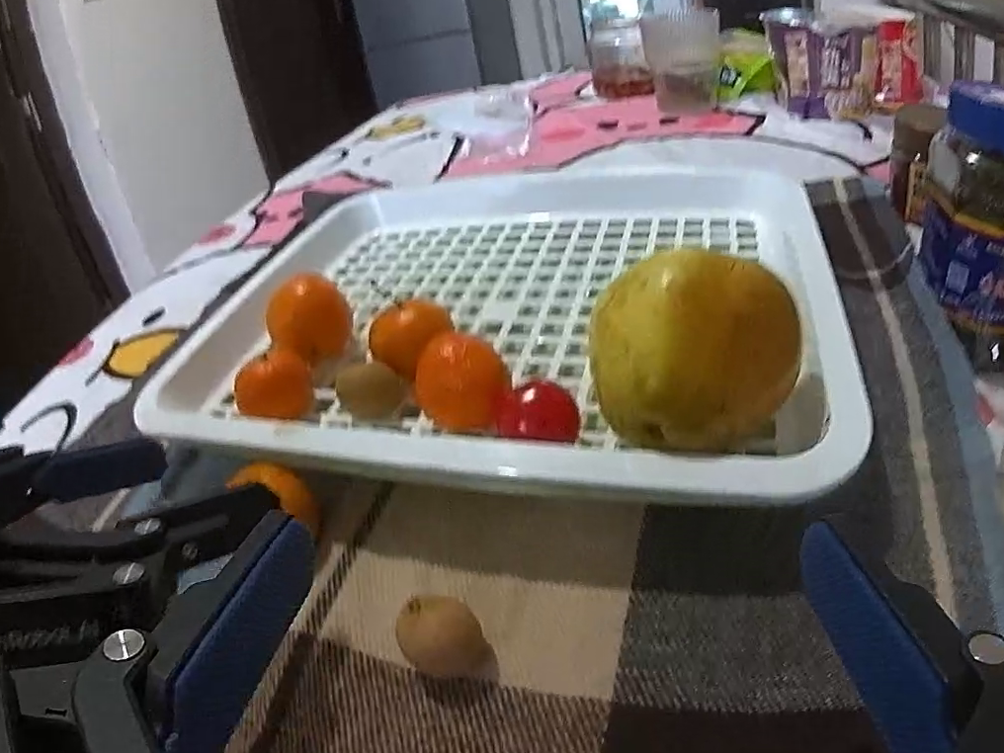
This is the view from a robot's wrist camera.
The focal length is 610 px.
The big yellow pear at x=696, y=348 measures 0.068 m across.
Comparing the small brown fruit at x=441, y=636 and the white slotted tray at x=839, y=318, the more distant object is the white slotted tray.
